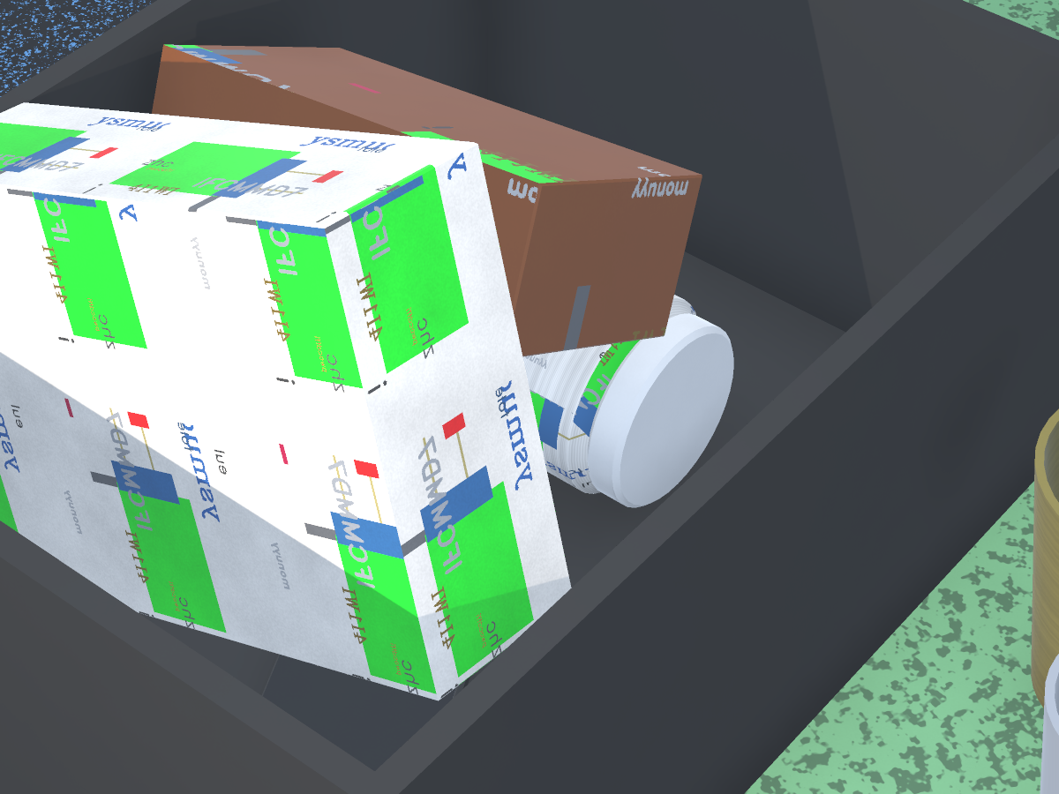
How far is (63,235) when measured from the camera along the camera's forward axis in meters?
0.731

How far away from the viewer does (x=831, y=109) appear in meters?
0.928

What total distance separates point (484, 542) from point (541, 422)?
0.171 metres

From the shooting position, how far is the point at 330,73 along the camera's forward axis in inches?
34.15

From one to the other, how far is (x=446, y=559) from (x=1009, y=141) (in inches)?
11.76

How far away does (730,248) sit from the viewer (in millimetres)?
1009

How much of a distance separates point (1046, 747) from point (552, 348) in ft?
0.659

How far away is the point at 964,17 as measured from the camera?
33.97 inches

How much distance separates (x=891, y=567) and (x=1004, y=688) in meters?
0.062

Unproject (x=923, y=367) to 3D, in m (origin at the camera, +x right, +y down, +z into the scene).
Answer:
(0.126, -0.009, 0.781)

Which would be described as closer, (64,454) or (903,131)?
(64,454)

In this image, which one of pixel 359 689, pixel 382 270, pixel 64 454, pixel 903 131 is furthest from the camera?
pixel 903 131

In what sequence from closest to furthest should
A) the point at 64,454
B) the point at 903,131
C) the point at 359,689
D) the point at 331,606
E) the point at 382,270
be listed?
the point at 382,270, the point at 331,606, the point at 64,454, the point at 359,689, the point at 903,131

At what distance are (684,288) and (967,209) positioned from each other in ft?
0.471

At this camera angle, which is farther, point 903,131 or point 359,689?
point 903,131

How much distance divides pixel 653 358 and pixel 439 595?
192mm

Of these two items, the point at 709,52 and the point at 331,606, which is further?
the point at 709,52

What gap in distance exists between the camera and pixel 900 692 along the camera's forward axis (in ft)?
2.813

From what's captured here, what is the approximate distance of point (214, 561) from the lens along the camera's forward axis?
2.477ft

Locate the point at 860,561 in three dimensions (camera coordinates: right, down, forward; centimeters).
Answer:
(11.1, 5.5, 81.5)

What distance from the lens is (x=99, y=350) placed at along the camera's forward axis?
0.745 metres

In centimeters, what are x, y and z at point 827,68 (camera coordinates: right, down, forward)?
(11.2, -12.4, 91.8)

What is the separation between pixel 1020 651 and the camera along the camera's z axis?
87.1 centimetres
